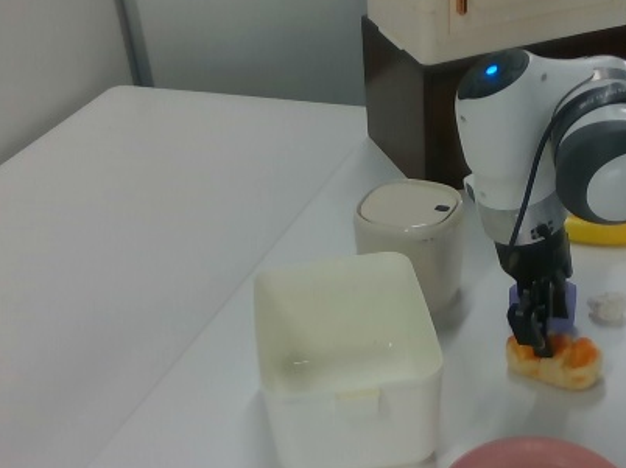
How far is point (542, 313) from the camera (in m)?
1.03
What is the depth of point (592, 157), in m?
0.80
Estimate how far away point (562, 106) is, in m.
0.87
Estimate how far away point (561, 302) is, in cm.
109.8
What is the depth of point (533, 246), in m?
0.96
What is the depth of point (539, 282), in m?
1.01
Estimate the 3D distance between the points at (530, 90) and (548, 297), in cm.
25.5
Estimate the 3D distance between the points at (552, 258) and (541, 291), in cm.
5.0
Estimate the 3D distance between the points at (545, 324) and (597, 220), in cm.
22.4
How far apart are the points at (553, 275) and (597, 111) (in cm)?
26.1
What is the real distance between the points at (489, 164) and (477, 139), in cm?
2.8
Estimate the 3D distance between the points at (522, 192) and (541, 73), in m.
0.11
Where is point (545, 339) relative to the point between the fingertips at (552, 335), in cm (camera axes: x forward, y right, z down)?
-4.3, -1.6, 0.5
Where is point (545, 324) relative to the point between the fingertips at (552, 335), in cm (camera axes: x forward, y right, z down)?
-6.1, -1.9, -1.3
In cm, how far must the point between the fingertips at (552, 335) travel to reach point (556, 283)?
6.8
